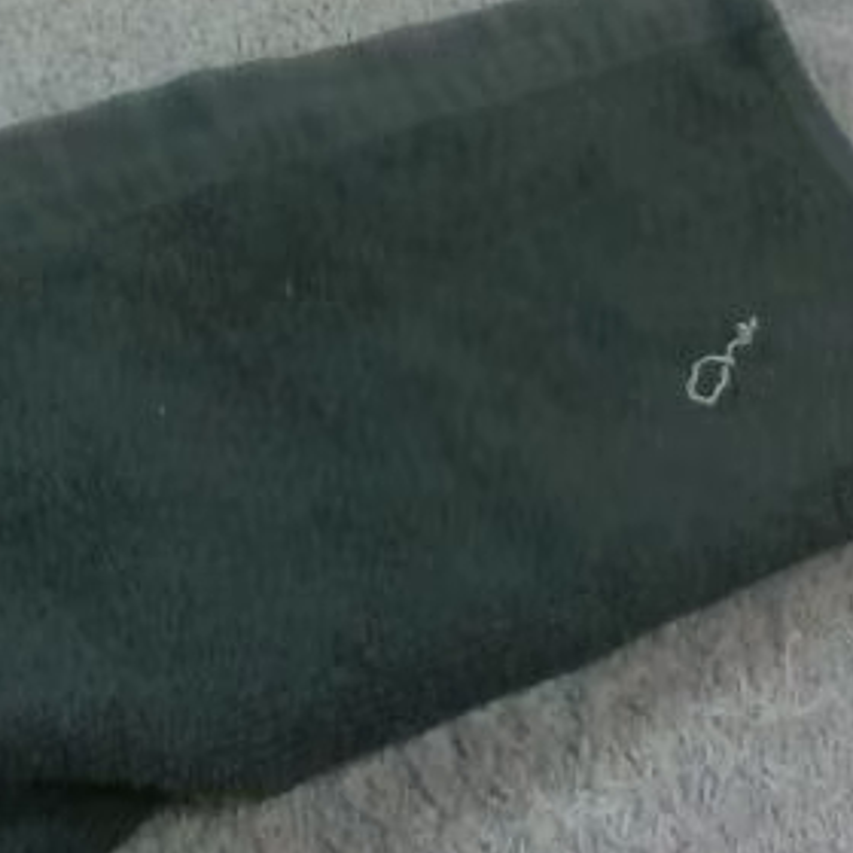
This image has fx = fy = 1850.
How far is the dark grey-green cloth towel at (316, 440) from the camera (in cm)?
35.7
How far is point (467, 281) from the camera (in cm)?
36.2
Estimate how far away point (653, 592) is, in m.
0.349
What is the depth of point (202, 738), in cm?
31.2
